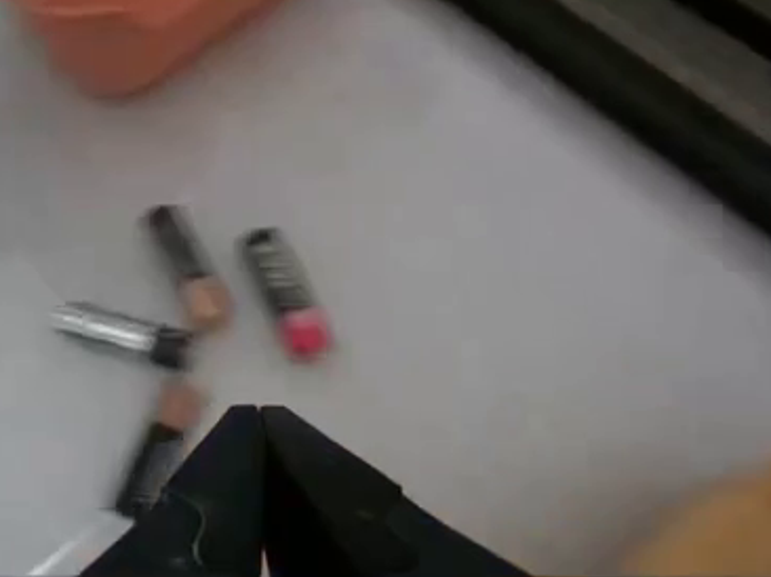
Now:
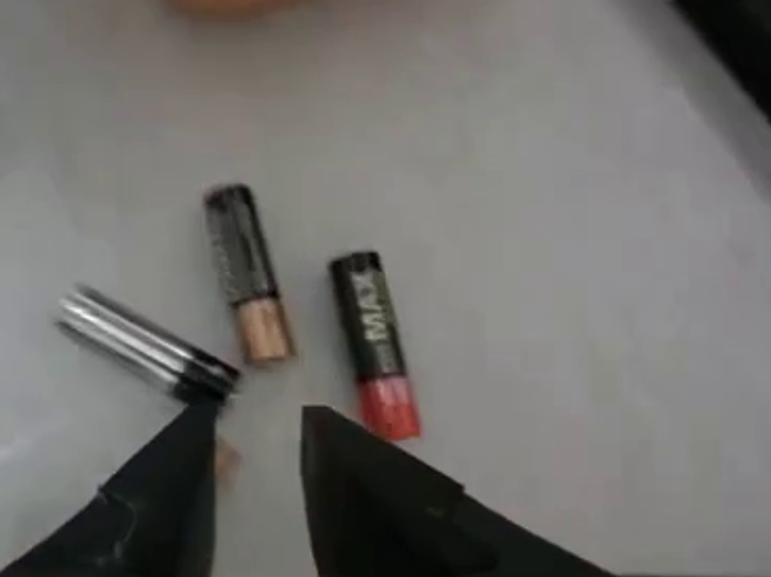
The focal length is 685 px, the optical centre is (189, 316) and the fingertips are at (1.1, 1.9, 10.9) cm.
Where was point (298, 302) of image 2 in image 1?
[226, 275]
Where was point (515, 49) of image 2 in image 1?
[354, 73]
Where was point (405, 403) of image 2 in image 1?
[317, 325]
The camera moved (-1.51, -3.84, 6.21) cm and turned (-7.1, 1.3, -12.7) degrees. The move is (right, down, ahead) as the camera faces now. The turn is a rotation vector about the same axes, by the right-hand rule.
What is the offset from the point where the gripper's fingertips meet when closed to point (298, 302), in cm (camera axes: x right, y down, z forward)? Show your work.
In image 1: (226, 275)
Lens distortion: small
Corrected for the turn = (226, 275) rotated by (7.1, -1.3, 12.7) degrees = (229, 197)
Shift in y = 197 - 302 = -105 px
Pixels from centre = 197 - 316 = -119 px
Depth = (focal length * move down - pixels from centre * move ahead) / shift = (685 * (-3.84) - (-119) * 6.21) / (-105) = (-2630.4 - (-738.99)) / (-105) = -1891.41 / (-105) = 18.0 cm
Right of the camera = (x - centre x) * depth / focal length = (298 - 189) * 18.0 / 685 = 2.9 cm
Down from the camera = (y - centre y) * depth / focal length = (302 - 316) * 18.0 / 685 = -0.4 cm
Offset = (right, down, depth) - fingertips = (2.9, -0.4, 18.0) - (1.1, 1.9, 10.9) = (1.8, -2.3, 7.1) cm
Between the fingers? no
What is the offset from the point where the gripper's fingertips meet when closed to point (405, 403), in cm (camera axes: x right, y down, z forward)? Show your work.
In image 1: (317, 325)
Lens distortion: small
Corrected for the turn = (317, 325) rotated by (7.1, -1.3, 12.7) degrees = (306, 267)
Shift in y = 267 - 403 = -136 px
Pixels from centre = 267 - 316 = -49 px
Depth = (focal length * move down - pixels from centre * move ahead) / shift = (685 * (-3.84) - (-49) * 6.21) / (-136) = (-2630.4 - (-304.29)) / (-136) = -2326.11 / (-136) = 17.1 cm
Right of the camera = (x - centre x) * depth / focal length = (405 - 189) * 17.1 / 685 = 5.4 cm
Down from the camera = (y - centre y) * depth / focal length = (403 - 316) * 17.1 / 685 = 2.2 cm
Offset = (right, down, depth) - fingertips = (5.4, 2.2, 17.1) - (1.1, 1.9, 10.9) = (4.3, 0.3, 6.2) cm
Between the fingers? no
